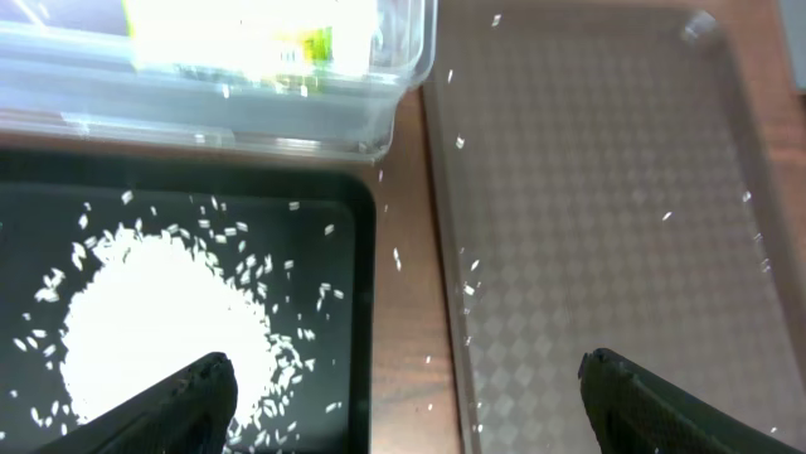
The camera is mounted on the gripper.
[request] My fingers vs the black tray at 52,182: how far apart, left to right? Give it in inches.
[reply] left by 8.8 inches
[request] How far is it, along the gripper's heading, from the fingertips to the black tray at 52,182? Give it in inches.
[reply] 6.7 inches
